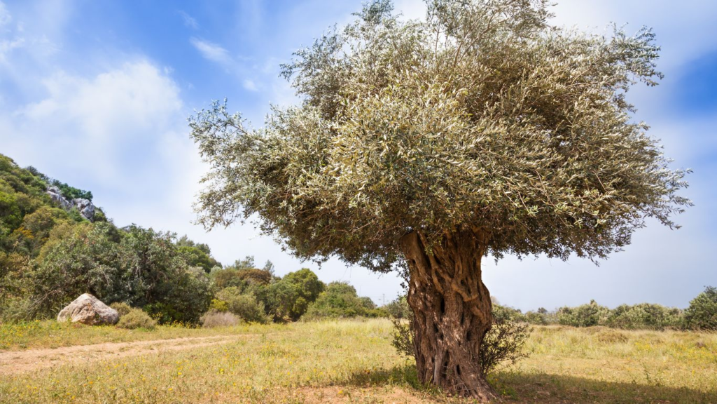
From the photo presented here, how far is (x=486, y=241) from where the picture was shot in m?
9.22

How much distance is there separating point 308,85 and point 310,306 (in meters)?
38.5

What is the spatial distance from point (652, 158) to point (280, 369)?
1149cm

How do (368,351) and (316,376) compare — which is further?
(368,351)

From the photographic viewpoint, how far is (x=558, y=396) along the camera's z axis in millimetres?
10031

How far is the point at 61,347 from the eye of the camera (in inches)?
568

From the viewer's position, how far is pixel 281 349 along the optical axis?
51.3ft

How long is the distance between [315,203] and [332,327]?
751 inches

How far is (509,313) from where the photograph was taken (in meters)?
35.1

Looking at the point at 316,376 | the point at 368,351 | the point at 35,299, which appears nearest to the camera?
the point at 316,376

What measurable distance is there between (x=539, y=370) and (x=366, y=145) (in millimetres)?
12976

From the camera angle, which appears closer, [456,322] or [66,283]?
[456,322]

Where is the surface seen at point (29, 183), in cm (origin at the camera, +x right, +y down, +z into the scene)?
(-6953, -392, 7681)

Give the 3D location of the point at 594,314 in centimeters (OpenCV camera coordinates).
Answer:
(2334, 1113, 3597)

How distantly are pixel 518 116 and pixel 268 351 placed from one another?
12726 mm

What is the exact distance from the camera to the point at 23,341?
1439 cm

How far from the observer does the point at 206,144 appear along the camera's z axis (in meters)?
9.03

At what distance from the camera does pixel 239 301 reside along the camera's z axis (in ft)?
111

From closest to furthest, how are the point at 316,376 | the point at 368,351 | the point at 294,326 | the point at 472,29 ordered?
the point at 472,29 → the point at 316,376 → the point at 368,351 → the point at 294,326

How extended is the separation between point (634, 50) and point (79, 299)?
88.2 ft

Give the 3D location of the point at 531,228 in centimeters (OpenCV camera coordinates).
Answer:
(398, 60, 834)

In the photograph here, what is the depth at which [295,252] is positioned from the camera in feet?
36.7

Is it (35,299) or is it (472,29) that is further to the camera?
(35,299)
